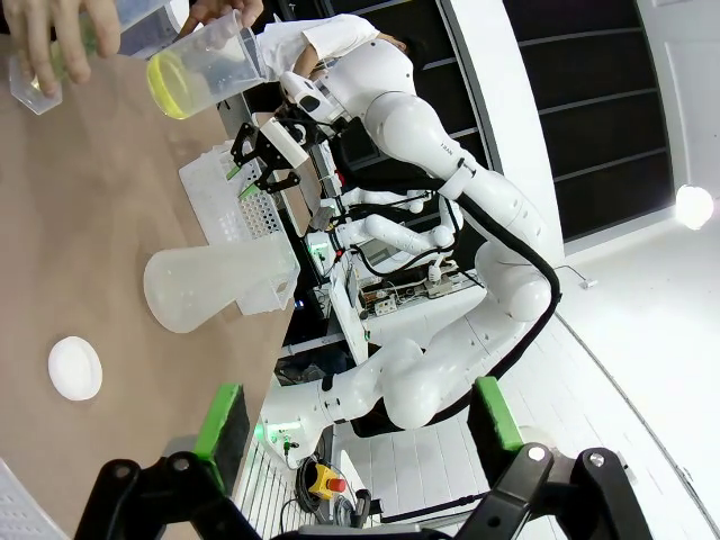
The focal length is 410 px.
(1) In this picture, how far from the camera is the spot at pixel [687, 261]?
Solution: 11.8 feet.
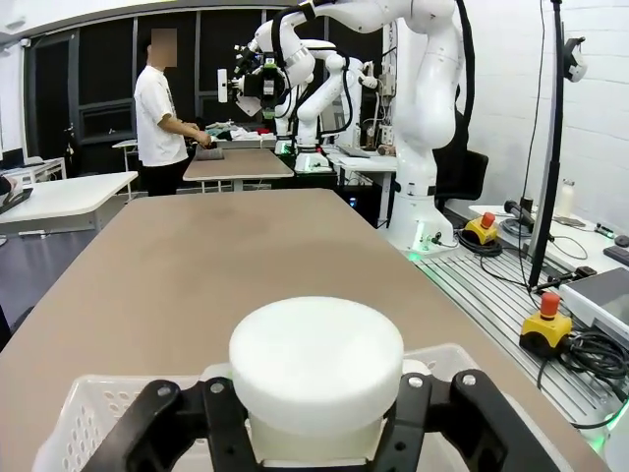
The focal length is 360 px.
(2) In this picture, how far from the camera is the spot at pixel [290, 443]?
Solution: 0.3 feet.
